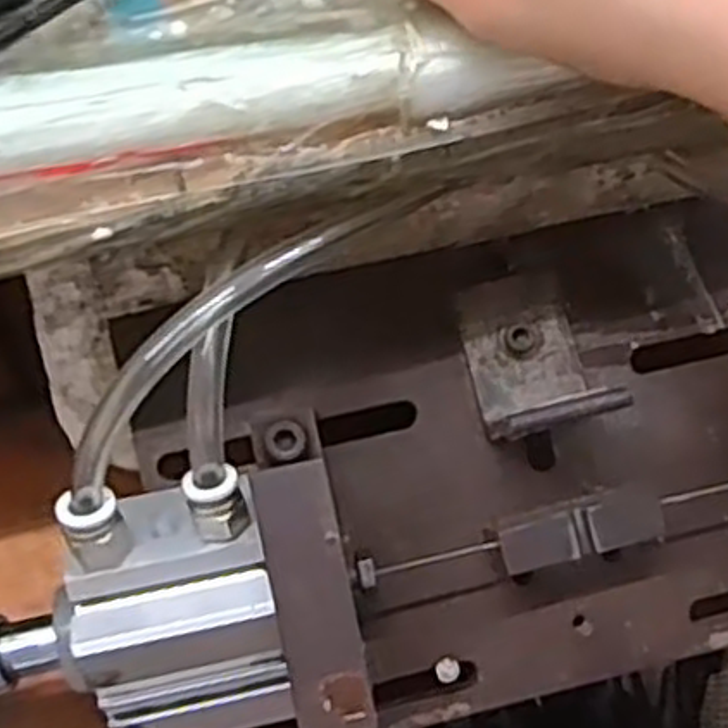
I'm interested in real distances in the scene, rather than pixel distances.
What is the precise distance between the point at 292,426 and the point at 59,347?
9.0 centimetres

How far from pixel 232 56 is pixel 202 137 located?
2.0 cm

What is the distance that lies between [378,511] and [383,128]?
125 mm

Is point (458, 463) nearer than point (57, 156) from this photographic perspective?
No

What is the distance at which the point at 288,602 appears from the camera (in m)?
0.26

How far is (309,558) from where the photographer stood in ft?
0.86

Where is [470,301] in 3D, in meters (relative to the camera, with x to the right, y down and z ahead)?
(0.034, -0.020, 0.339)

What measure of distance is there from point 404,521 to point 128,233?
0.422 feet

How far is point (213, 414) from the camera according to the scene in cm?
26.8

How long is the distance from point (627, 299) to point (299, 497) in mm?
140

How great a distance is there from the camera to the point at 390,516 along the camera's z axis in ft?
1.09

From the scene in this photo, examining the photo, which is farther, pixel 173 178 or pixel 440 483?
pixel 440 483

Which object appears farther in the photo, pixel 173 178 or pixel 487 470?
pixel 487 470

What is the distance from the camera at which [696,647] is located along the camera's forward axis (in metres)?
0.33

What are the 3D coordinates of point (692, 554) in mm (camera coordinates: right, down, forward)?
(108, 62, 337)

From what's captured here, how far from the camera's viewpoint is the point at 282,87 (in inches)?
9.91

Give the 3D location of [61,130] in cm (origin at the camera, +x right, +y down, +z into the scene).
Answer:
(-6.8, -5.3, 25.0)

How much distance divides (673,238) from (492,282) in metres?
0.06

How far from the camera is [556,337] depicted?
33.7 centimetres

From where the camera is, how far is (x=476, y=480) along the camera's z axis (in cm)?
33.6

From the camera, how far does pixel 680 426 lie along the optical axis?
34.1 cm
